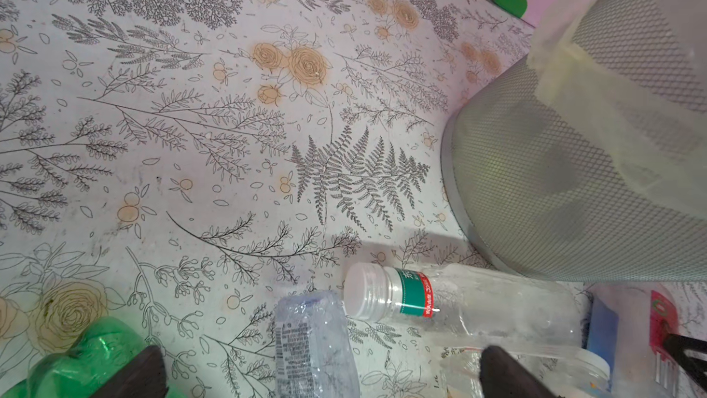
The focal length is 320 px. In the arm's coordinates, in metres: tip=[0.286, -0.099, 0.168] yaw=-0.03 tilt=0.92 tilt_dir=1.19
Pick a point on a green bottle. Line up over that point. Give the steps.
Green bottle: pixel (66, 377)
Spot straight below the gripper: (235, 330)
Error right in the image ~ -0.085 m
Error up in the image ~ -0.016 m
Image right, in the arm's axes = (cos(yaw), sin(yaw)) = (cos(-0.03), sin(-0.03)) = (1.000, -0.030)
Image up, in the arm's axes = (-sin(yaw), cos(yaw)) = (0.030, 1.000)
Move = error right * image right + error up * image up = -0.085 * (1.000, -0.030) + (-0.016) * (0.030, 1.000) = (-0.085, -0.013) m
Target = tip + move = (0.286, -0.099) + (-0.085, -0.013) = (0.201, -0.112) m
Distance to move = sqrt((-0.085)**2 + (-0.013)**2) = 0.086 m
Lined up to begin with (within 0.02 m)? 0.086 >= 0.02, so no
